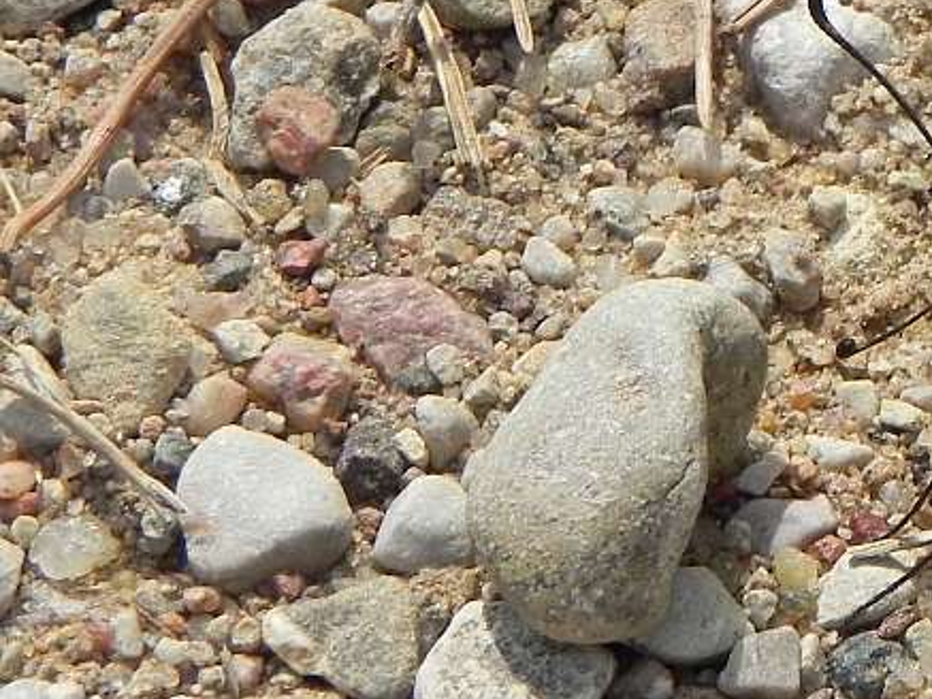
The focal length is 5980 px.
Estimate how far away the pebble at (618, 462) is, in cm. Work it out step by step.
Edge pixels: (696, 281), (528, 627)
Actual size ≈ 1.8 cm
Size in pixels = sqrt((696 - 528)^2 + (627 - 281)^2) = 385 px
Depth = focal length * actual size / size in pixels = 5980 * 1.8 / 385 = 28.0 cm
